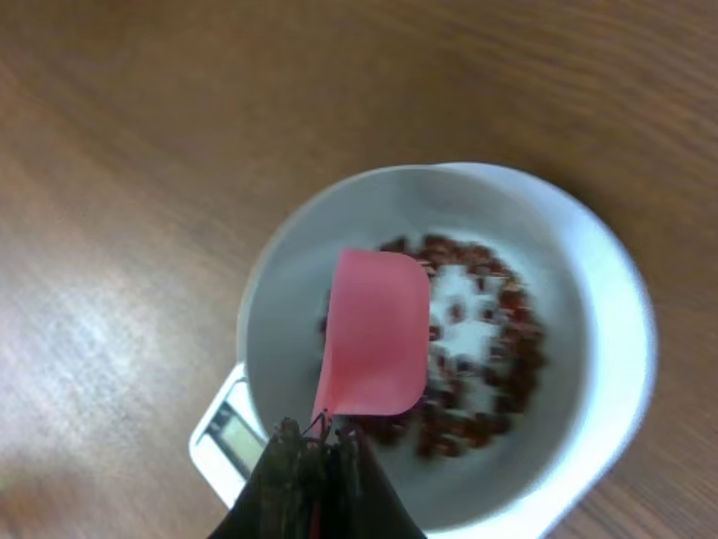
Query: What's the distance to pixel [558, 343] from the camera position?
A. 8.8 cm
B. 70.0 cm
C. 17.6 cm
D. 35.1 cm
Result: C.
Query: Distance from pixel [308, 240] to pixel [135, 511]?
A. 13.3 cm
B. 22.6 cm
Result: B.
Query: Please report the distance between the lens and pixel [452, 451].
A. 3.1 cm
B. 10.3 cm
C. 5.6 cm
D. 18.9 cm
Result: D.
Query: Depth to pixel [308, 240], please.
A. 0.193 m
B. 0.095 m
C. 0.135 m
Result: A.
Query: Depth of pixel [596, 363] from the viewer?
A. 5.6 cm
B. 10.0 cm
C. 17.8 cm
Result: C.
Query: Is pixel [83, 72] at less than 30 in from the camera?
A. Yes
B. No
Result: A.
